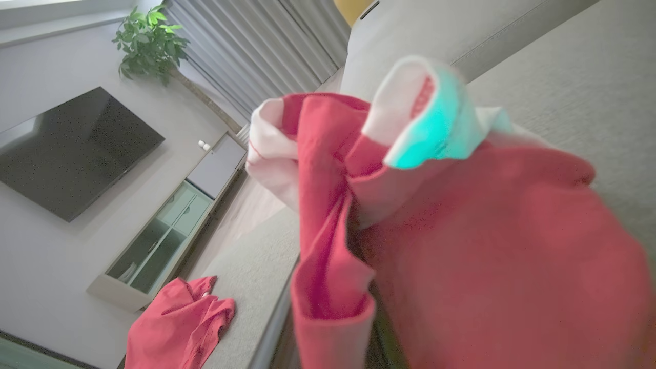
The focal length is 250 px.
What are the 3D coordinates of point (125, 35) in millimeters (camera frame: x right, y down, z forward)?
(-2222, -1868, 2647)

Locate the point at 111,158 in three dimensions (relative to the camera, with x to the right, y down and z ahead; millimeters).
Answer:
(-1877, -408, 2134)

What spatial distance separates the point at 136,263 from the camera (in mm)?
1803

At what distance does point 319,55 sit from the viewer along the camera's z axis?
3367 mm

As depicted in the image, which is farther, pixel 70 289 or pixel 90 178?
pixel 90 178

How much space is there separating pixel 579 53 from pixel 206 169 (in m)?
2.766

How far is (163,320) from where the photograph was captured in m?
0.319

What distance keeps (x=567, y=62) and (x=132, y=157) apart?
291.1 cm

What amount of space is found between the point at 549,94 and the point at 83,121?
119.02 inches

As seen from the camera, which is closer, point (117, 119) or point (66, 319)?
point (66, 319)

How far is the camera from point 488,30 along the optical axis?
1.375ft

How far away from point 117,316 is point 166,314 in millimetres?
2051

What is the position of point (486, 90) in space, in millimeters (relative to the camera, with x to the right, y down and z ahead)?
(161, -116, 252)

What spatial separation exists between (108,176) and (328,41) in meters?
2.899

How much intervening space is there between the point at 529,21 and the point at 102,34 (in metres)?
4.011

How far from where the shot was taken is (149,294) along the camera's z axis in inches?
69.27

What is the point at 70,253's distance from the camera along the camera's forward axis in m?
1.713

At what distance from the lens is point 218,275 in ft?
1.515

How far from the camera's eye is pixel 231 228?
2.045 m

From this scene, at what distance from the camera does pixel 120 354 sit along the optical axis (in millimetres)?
1669

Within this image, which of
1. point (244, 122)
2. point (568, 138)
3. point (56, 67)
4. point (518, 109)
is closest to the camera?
point (568, 138)

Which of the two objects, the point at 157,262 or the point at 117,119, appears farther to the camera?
the point at 117,119

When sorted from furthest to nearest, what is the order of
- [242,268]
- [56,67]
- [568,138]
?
[56,67] > [242,268] > [568,138]
